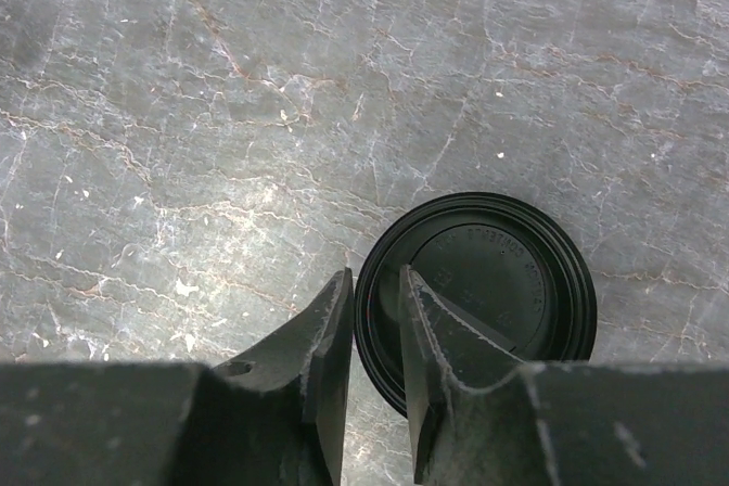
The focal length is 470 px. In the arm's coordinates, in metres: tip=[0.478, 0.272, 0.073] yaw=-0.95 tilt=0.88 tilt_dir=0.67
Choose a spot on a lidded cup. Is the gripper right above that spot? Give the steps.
Lidded cup: at (487, 280)
Going straight down, the gripper lands at: (382, 267)
Offset right in the image ≈ 0.042 m
Offset up in the image ≈ -0.005 m
Image right, in the arm's axes = (cos(yaw), sin(yaw)) = (cos(-0.95), sin(-0.95)) = (0.582, -0.813)
Image up, in the arm's axes = (-sin(yaw), cos(yaw)) = (0.813, 0.582)
Move = offset right × image right + offset up × image up = 0.042 × (0.582, -0.813) + (-0.005) × (0.813, 0.582) = (0.020, -0.037) m
Target = tip + move = (0.478, 0.272) + (0.020, -0.037) = (0.498, 0.235) m
Distance to move = √(0.020² + (-0.037)²) = 0.042 m
Lined up (within 0.02 m)? 0.042 ≥ 0.02, so no
